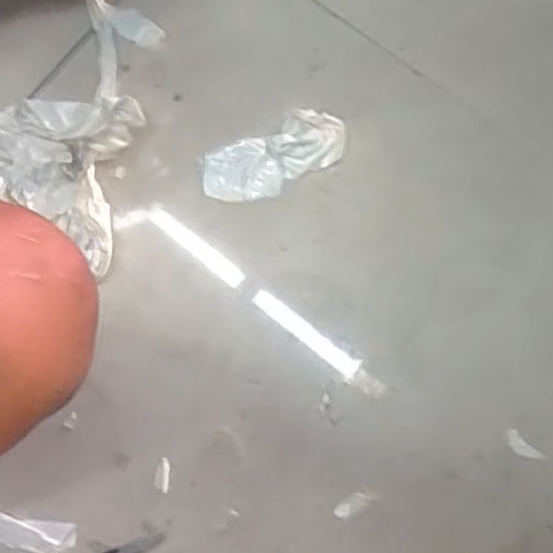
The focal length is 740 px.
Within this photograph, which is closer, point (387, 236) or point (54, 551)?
point (54, 551)

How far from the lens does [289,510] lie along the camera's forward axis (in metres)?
0.638

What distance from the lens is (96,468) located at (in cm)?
63.5

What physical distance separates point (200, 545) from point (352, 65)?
1.487 feet

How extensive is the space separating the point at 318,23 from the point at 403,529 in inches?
18.41

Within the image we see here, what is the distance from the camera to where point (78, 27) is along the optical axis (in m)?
0.692

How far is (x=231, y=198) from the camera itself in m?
0.683

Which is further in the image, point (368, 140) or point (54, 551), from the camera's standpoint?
point (368, 140)

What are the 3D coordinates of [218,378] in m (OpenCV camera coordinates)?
(-0.051, 0.088, 0.652)

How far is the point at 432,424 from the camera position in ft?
2.174

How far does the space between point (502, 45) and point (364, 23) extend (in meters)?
0.130

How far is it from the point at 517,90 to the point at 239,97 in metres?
0.263

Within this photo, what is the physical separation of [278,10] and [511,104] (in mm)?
241

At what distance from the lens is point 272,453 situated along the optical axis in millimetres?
646

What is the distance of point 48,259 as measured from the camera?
286 millimetres

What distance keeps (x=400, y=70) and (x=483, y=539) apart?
0.422 metres

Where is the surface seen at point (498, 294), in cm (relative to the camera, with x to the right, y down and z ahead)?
(19.3, 1.4, 67.5)

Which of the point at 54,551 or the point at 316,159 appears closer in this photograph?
the point at 54,551

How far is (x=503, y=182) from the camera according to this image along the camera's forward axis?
701 millimetres

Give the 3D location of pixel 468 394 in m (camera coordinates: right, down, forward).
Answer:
(0.163, 0.100, 0.666)

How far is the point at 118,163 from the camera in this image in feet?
2.164
